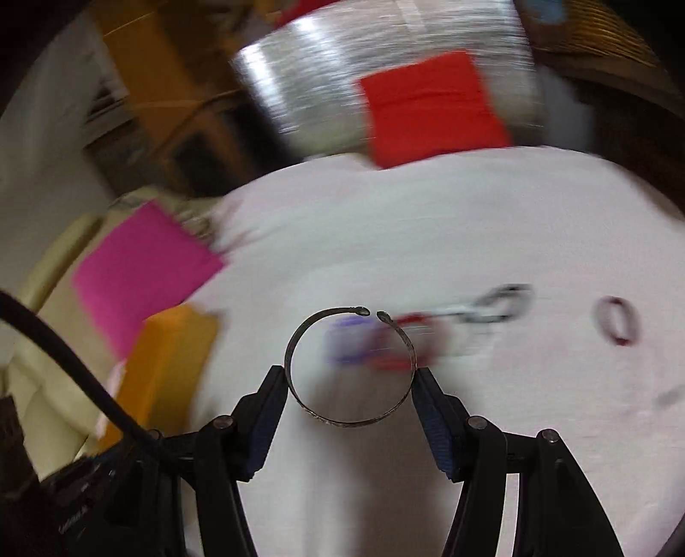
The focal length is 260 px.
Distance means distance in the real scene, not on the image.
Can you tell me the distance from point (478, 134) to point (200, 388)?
0.816 metres

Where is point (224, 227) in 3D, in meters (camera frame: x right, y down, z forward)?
(-0.333, -0.199, 0.643)

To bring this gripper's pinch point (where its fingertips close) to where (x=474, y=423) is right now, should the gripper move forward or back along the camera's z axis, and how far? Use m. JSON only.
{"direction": "back", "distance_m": 0.058}

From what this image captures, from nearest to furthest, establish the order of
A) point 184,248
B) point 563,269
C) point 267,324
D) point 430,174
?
point 563,269
point 267,324
point 430,174
point 184,248

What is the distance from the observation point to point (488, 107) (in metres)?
0.509

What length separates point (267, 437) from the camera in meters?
0.083

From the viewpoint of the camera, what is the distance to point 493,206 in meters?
0.316

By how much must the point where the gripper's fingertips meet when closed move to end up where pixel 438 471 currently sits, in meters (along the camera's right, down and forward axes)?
(0.063, 0.083, 0.020)

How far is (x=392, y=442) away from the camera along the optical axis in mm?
178

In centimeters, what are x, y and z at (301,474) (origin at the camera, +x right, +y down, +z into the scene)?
(-3.9, 14.7, 18.5)

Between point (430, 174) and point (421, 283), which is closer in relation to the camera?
point (421, 283)

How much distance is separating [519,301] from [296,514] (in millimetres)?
271

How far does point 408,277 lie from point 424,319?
6.4 cm

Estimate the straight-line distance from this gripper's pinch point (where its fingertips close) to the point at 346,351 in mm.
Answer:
127

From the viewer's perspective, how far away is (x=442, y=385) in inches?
7.57

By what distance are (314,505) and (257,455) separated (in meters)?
0.145

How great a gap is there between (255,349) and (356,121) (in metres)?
0.874

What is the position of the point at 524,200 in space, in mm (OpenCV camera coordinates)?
(258, -145, 299)

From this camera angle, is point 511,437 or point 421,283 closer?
point 511,437

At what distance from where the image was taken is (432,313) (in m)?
0.243

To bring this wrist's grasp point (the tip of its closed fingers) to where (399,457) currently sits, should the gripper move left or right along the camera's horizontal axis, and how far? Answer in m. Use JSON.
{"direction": "right", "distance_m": 0.038}

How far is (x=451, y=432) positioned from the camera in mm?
71

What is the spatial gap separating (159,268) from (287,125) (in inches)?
29.01

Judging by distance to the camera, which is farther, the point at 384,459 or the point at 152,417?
the point at 152,417

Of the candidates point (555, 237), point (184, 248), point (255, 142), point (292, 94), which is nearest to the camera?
point (555, 237)

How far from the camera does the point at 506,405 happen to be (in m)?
0.158

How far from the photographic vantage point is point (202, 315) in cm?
32.8
